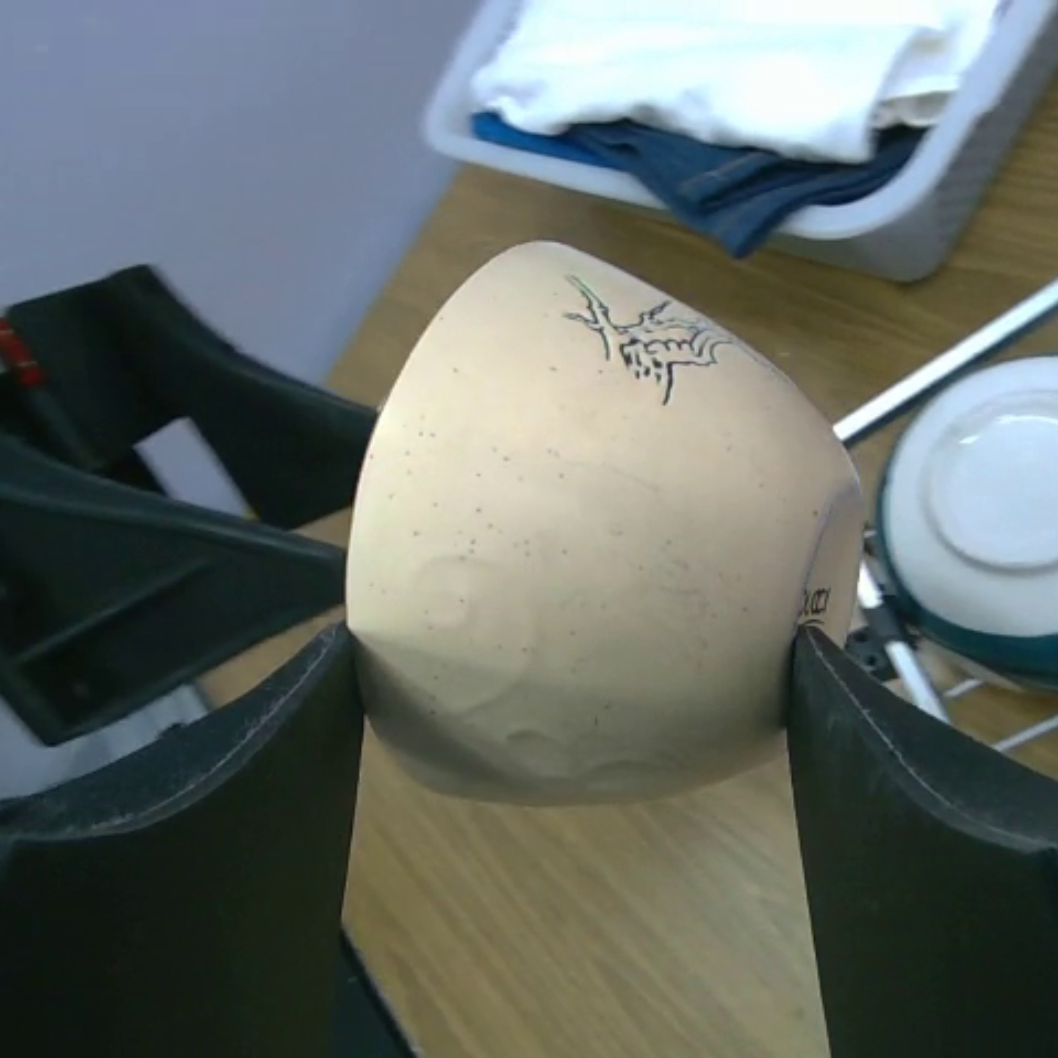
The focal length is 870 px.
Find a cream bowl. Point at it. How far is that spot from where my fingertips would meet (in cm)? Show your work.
Where the fingertips would meet: at (583, 648), depth ≈ 14.9 cm
Cream bowl: at (591, 508), depth ≈ 12.8 cm
Forward = object depth - fingertip depth = 12.8 - 14.9 = -2.1 cm
Right of the fingertips ≈ 0.2 cm
Down from the fingertips ≈ -2.3 cm
Straight-line distance = √(forward² + right² + down²) = √((-2.1)² + 0.2² + (-2.3)²) = 3.1 cm
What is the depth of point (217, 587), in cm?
20.5
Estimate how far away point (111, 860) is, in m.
0.067
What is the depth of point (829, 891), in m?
0.106
